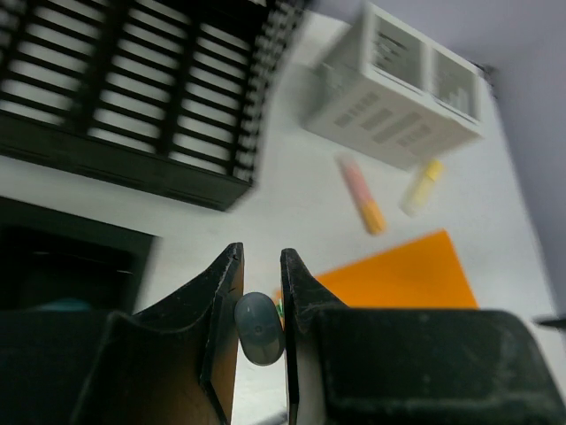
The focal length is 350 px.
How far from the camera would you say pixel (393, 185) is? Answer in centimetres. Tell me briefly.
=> Measured from the camera, pixel (393, 185) is 52.0 centimeters away.
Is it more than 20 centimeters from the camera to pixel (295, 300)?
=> No
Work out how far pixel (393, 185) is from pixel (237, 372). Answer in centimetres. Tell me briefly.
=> The distance of pixel (393, 185) from pixel (237, 372) is about 48.2 centimeters.
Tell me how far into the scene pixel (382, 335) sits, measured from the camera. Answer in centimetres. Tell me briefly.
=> Along the camera's viewing axis, pixel (382, 335) is 3.2 centimeters out.
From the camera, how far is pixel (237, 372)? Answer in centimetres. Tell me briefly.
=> Relative to the camera, pixel (237, 372) sits at a depth of 8.2 centimeters.
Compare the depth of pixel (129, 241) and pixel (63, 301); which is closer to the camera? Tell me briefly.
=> Of pixel (129, 241) and pixel (63, 301), the shallower in depth is pixel (129, 241).
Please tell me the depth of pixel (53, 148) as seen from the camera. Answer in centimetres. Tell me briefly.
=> The distance from the camera to pixel (53, 148) is 29.1 centimeters.
